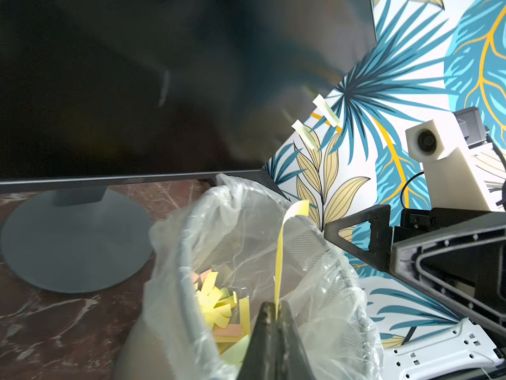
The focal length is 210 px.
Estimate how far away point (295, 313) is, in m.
0.317
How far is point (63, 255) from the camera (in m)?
0.320
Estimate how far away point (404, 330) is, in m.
0.655
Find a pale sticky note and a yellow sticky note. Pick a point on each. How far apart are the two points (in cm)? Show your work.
Pale sticky note: pixel (319, 100), depth ≈ 43.4 cm
Yellow sticky note: pixel (212, 276), depth ≈ 37.2 cm
Gap across the image ≈ 37.0 cm
Depth gap = 43.4 − 37.2 = 6.2 cm
Straight-line distance = √(gap across the image² + depth gap²) = √(37.0² + 6.2²) = 37.5 cm
